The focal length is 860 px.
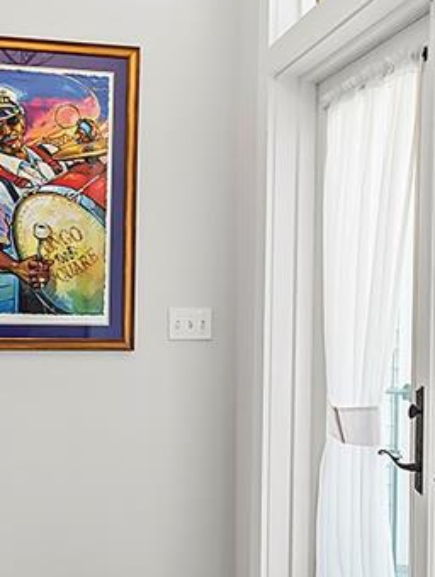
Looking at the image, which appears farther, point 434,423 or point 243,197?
point 243,197

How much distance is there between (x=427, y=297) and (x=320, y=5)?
0.88 metres

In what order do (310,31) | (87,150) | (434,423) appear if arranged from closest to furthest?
(434,423) < (310,31) < (87,150)

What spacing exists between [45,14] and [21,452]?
58.0 inches

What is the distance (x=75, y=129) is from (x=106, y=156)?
14 centimetres

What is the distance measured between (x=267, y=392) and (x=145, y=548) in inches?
28.9

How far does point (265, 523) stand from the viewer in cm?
274

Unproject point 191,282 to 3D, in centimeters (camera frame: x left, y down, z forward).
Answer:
(10, -2, 301)

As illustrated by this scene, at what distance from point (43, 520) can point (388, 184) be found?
5.20ft

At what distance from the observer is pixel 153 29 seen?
2.98 m

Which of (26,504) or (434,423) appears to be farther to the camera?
(26,504)

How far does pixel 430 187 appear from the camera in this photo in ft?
6.69

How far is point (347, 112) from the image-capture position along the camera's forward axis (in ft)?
8.17

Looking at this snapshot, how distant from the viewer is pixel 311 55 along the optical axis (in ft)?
8.13

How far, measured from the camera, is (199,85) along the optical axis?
3.03 meters

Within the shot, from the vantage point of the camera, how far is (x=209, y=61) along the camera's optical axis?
3.04m

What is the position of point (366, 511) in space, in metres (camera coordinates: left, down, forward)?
(-0.38, 0.58, 2.28)

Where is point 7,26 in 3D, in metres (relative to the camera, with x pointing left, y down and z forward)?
(0.70, -0.87, 2.82)

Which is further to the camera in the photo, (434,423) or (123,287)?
(123,287)

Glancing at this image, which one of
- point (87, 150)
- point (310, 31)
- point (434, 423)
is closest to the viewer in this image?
point (434, 423)

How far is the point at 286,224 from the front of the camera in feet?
8.96

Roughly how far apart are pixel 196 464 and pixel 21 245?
973mm

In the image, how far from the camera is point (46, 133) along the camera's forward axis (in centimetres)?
284
